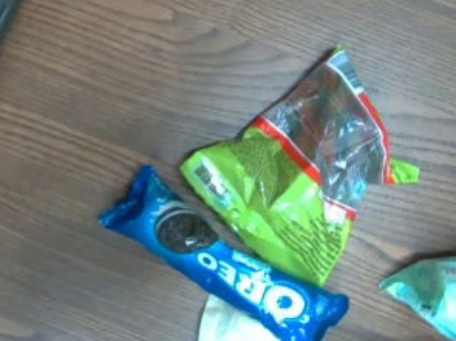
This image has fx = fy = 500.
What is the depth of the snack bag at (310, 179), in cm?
38.5
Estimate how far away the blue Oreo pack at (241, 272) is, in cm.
37.6
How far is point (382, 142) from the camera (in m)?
0.38
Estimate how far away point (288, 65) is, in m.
0.43
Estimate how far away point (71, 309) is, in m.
0.40
